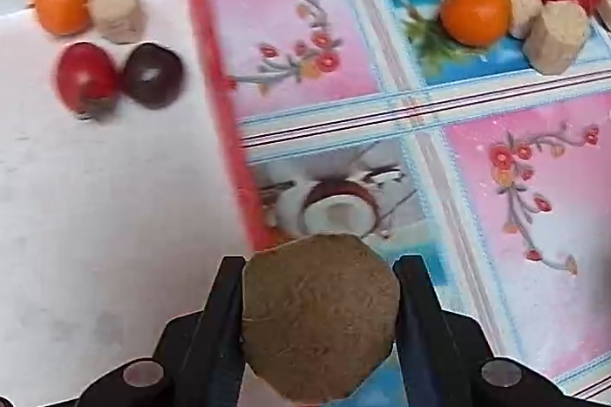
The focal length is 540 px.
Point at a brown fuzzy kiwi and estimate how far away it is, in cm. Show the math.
Location: (320, 298)
Endpoints: (242, 319), (395, 319)
Size in the image = 395 − 242 = 153 px
True size ≈ 3.0 cm
Distance = focal length × true size ÷ size in the image = 540 × 3.0 ÷ 153 = 10.6 cm
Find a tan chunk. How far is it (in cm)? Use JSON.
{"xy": [557, 34], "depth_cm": 24.2}
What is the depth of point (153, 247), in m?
0.205
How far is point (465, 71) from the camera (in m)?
0.266
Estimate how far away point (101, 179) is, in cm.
21.5
